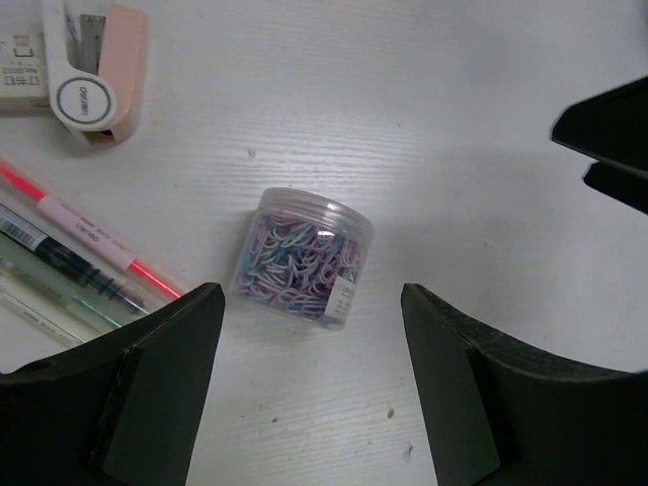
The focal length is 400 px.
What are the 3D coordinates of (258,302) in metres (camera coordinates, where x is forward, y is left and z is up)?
(0.179, 0.031, -0.024)

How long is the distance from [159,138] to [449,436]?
19.0cm

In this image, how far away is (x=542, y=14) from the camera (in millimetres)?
294

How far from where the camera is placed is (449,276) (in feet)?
0.84

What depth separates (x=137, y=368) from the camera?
0.08 metres

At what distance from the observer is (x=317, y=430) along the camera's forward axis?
0.22 meters

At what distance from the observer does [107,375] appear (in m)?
0.07

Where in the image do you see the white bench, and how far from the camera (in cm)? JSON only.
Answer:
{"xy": [455, 102], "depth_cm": 26.4}

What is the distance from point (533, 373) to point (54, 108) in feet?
0.65

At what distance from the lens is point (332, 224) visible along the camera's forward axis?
0.575ft

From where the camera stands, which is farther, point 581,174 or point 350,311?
point 581,174

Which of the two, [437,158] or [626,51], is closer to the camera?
[437,158]

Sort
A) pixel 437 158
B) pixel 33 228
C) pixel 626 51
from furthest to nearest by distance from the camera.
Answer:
1. pixel 626 51
2. pixel 437 158
3. pixel 33 228

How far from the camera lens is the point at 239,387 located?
0.21 metres

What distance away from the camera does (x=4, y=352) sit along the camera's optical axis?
0.18 metres

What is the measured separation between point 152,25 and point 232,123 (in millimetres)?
64

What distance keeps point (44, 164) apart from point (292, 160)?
122 mm

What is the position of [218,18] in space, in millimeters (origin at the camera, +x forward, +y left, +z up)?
(217, 60, 127)
